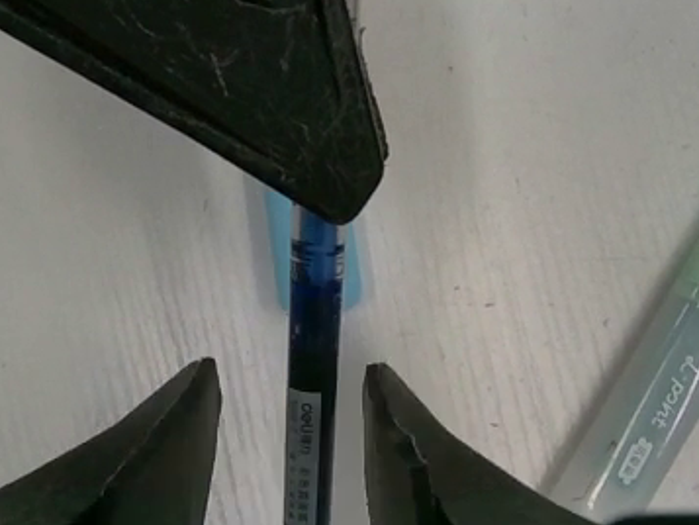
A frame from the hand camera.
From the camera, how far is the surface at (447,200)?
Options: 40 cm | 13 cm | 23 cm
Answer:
23 cm
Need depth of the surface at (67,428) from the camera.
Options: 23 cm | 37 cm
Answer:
23 cm
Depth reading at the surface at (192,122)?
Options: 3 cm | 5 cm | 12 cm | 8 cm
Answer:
12 cm
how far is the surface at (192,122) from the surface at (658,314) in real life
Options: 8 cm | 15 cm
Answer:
15 cm
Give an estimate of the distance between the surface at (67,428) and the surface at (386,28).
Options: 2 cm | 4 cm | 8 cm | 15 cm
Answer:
15 cm
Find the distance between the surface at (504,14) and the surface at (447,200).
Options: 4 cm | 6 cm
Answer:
6 cm
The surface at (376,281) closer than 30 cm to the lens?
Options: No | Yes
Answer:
Yes
